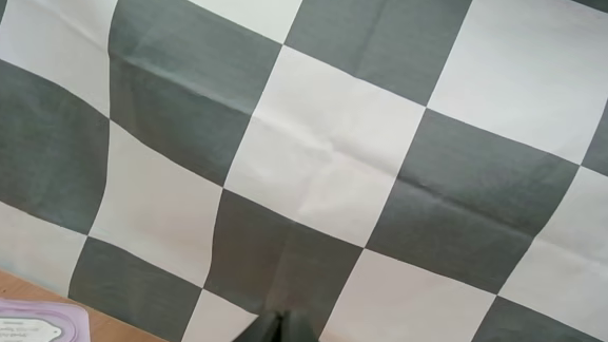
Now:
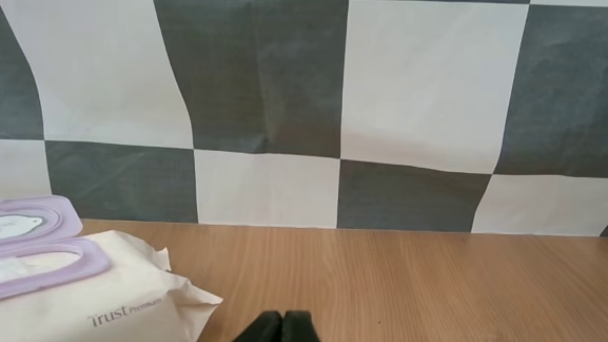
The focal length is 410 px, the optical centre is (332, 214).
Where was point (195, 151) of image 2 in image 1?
[203, 290]
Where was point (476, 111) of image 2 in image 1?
out of view
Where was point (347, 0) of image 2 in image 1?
[362, 248]
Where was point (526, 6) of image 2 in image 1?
[494, 295]
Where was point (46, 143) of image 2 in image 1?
[88, 238]
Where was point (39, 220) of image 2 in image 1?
[59, 331]
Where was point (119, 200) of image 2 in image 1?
[123, 302]
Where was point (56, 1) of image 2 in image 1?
[151, 160]
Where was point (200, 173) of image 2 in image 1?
[199, 309]
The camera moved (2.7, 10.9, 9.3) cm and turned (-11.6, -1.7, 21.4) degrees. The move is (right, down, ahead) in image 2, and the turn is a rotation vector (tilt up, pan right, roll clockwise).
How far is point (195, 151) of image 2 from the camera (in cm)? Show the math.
Match in image 1: (203, 290)
Lens distortion: small
Corrected for the turn = (203, 290) rotated by (11.6, 1.7, -21.4) degrees = (239, 246)
Disparity in y = 246 - 151 = 95 px
Pixels from centre = 246 - 214 = 32 px
Depth = (focal length * move down - pixels from centre * move ahead) / disparity = (410 * 10.9 - 32 * 9.3) / 95 = (4469 - 297.6) / 95 = 4171.4 / 95 = 43.9 cm
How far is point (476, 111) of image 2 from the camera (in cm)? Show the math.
Match in image 1: out of view, so can't triangulate
Estimated depth ≈ 39.5 cm
